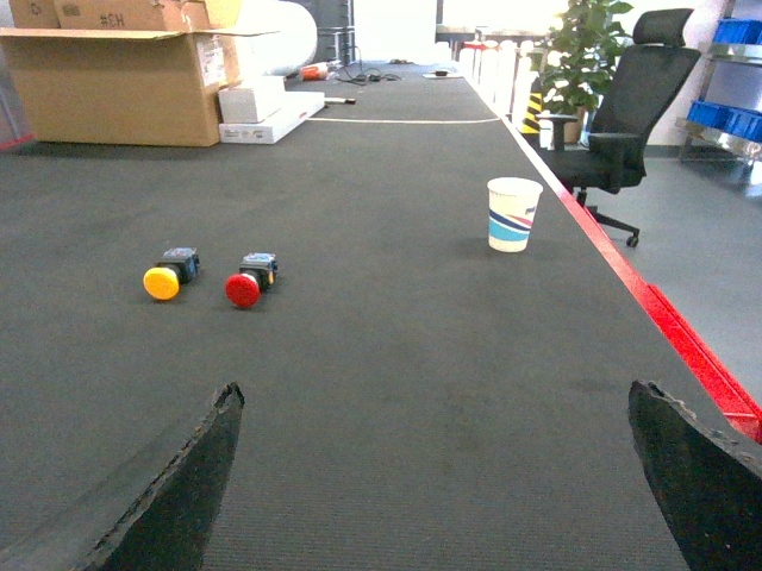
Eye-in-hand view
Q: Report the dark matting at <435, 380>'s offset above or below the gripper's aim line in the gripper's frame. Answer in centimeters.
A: down: 22.1 cm
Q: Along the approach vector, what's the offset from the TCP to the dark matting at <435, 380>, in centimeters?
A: around 26.9 cm
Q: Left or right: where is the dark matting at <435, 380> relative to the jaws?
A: right
